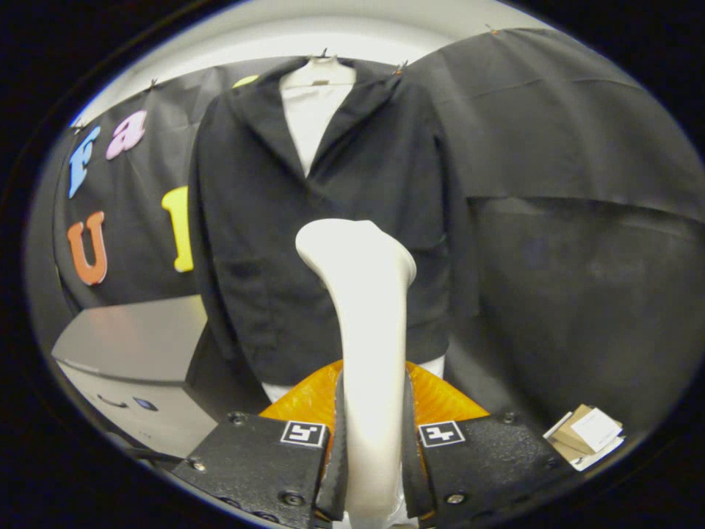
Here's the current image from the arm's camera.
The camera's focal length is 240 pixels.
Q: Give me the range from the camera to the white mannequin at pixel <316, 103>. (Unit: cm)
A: About 28.9 cm
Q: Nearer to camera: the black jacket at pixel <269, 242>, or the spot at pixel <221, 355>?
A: The black jacket at pixel <269, 242>
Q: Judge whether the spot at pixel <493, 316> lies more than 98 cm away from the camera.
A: No
